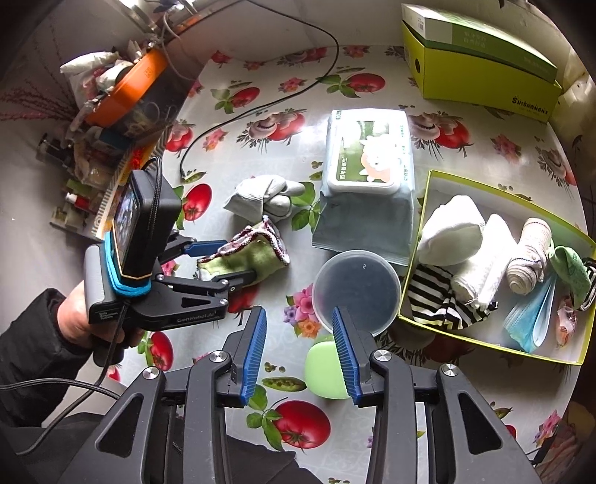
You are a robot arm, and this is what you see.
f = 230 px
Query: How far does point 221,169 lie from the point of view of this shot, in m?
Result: 0.345 m.
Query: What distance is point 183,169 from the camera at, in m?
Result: 0.385 m from the camera.
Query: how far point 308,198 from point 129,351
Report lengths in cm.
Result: Around 42.6 cm, point to point.
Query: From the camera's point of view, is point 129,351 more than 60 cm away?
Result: No.
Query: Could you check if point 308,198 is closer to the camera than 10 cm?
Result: No.
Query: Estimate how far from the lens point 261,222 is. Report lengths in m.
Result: Somewhere near 0.243 m.
